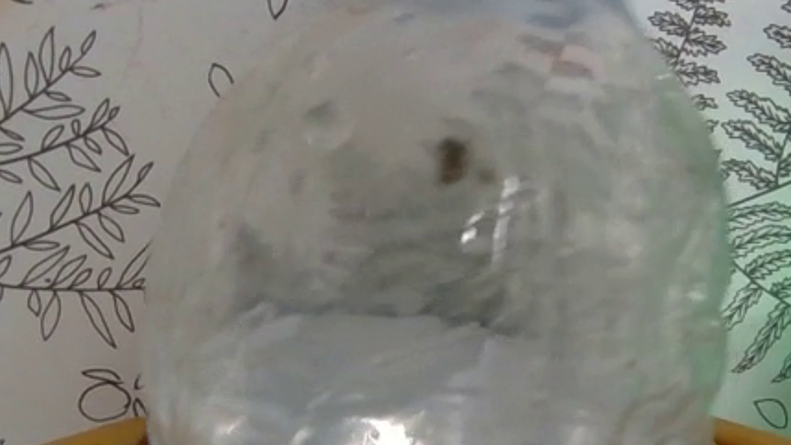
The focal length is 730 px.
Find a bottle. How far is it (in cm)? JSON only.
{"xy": [436, 336], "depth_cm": 6.3}
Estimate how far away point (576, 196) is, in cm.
6.8
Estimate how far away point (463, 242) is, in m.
0.065
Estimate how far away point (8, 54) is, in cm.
9.2
